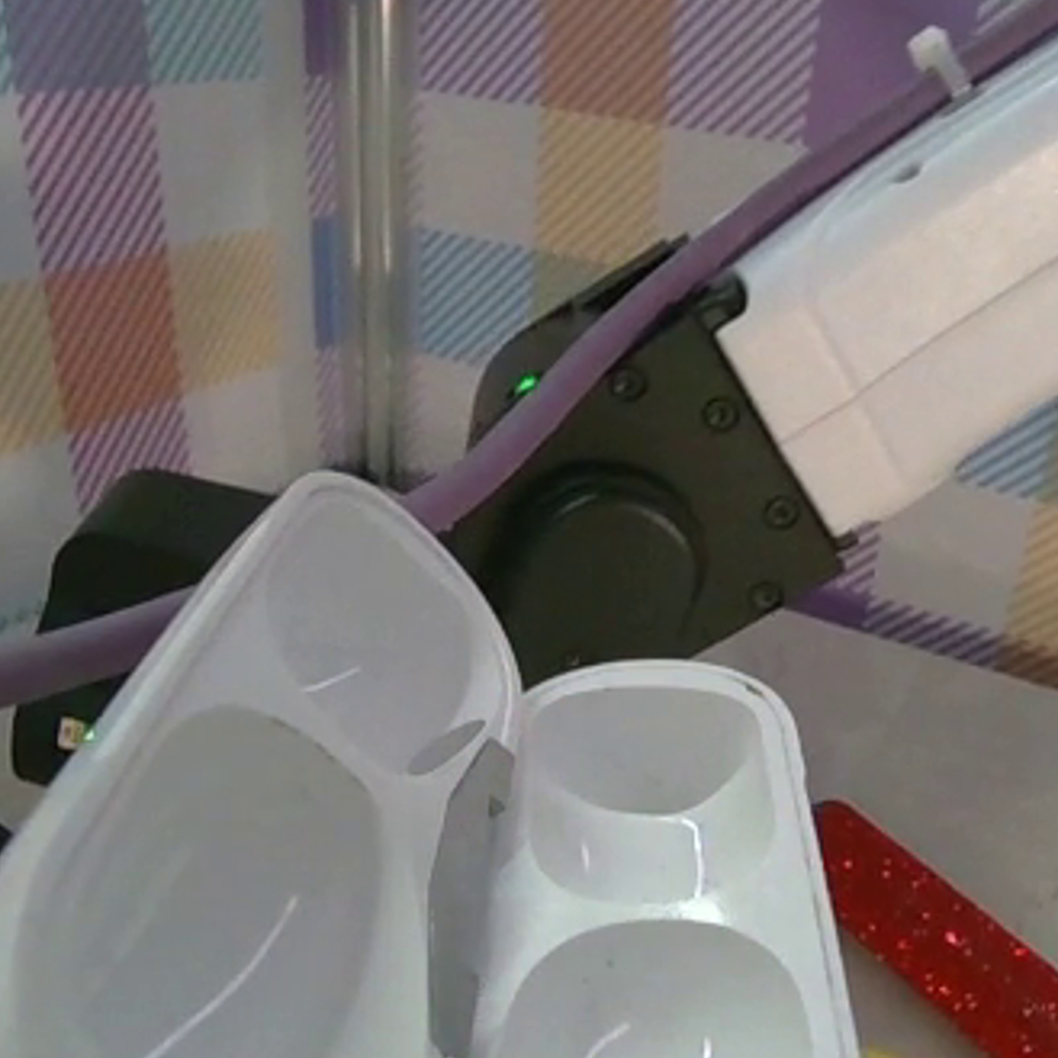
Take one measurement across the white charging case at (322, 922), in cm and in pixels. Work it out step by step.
True span ≈ 3.9 cm
Endpoints: (12, 847), (855, 1052)
Span in pixels = √((855 − 12)² + (1052 − 847)²) = 868 px
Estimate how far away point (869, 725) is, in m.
0.652
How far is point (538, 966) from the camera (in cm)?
6.8
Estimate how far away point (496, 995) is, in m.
0.067
